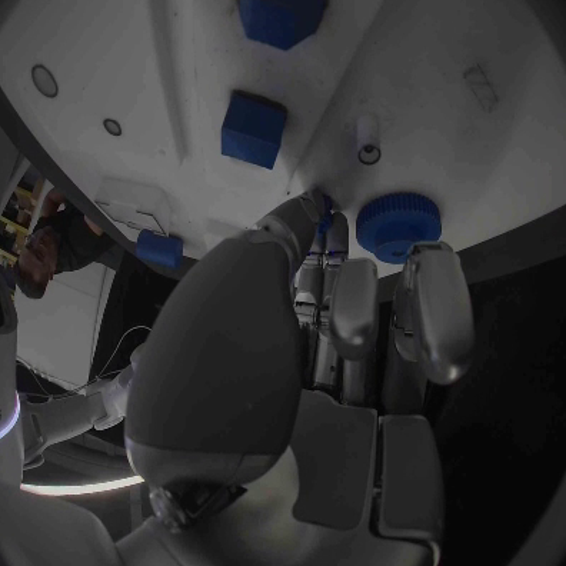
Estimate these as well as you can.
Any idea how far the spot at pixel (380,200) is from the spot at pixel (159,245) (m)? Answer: 0.240 meters
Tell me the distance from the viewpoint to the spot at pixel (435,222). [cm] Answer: 9.8 centimeters
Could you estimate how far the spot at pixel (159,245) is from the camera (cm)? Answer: 21.2 centimeters
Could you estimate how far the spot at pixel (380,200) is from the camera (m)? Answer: 0.108 meters
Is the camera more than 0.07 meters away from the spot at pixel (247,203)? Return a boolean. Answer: True
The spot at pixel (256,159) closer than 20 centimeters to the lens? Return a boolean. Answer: True
